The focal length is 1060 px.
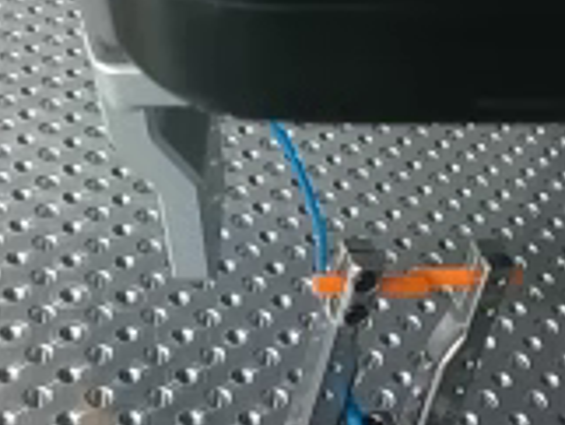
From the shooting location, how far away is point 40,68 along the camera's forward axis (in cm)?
51.9

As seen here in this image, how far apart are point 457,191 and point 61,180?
182mm

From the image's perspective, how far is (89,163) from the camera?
0.465m

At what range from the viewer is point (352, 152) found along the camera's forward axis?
1.676 ft

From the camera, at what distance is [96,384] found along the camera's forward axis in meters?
0.365

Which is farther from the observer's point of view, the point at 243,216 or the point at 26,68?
the point at 26,68

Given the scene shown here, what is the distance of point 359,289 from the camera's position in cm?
17.7

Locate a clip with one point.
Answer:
[408,282]

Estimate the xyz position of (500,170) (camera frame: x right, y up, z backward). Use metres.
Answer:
(0.107, 0.021, -0.521)

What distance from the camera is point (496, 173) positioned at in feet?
1.696

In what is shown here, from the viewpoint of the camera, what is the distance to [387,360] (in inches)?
15.70

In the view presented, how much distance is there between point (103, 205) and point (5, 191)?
4.0 cm

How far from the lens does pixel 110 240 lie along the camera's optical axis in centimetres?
42.6

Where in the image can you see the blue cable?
(310, 201)

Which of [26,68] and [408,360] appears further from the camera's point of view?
[26,68]

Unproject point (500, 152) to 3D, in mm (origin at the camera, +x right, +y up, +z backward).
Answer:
(110, 30, -533)

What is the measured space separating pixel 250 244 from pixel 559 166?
183 mm
